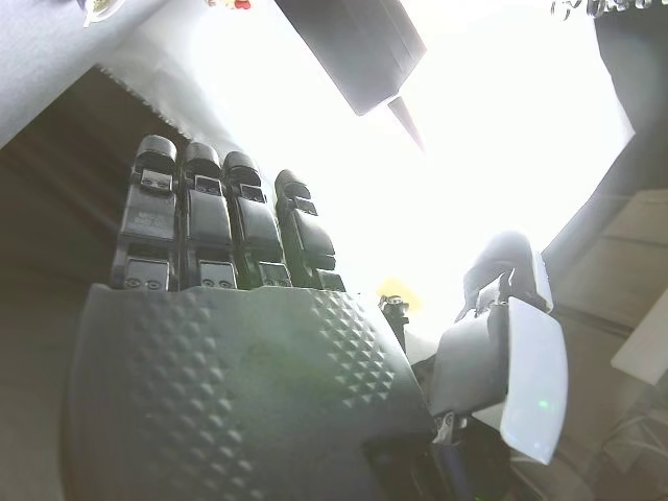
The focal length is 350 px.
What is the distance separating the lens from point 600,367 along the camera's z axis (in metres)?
1.801

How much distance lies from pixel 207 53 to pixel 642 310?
7.358ft

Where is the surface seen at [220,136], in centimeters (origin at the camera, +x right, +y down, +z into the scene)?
(-20.1, -22.6, 55.9)

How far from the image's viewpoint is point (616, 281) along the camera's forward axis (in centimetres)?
192.2

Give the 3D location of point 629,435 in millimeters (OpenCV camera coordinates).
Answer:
(1404, 790, 1655)

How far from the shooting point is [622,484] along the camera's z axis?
1.618m

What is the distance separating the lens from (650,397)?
1.675 meters

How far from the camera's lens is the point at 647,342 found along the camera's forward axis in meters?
1.695

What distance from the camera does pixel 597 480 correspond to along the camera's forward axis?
1638 mm

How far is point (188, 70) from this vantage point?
50.2cm

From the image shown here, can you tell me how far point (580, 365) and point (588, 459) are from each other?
466mm

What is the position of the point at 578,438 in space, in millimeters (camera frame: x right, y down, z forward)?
(1184, 827, 1718)

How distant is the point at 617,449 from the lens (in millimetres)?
1654

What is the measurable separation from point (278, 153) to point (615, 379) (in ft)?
6.701

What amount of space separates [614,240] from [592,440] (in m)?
1.146

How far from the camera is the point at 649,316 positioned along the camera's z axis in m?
1.746

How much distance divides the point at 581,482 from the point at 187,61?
2.231 meters

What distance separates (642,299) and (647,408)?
0.559m
